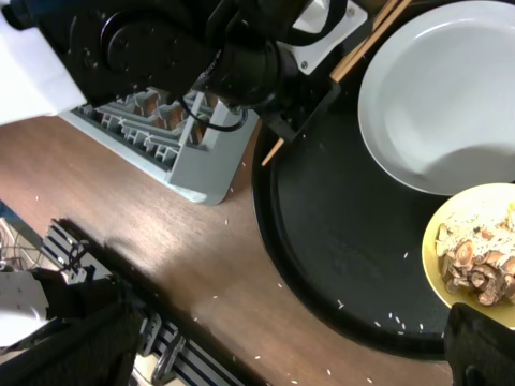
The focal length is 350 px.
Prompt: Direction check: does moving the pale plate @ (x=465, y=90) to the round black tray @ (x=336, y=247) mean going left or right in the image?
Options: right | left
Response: left

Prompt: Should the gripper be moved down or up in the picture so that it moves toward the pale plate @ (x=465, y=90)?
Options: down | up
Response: up

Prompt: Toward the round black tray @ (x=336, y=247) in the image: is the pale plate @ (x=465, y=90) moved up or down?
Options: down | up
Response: down

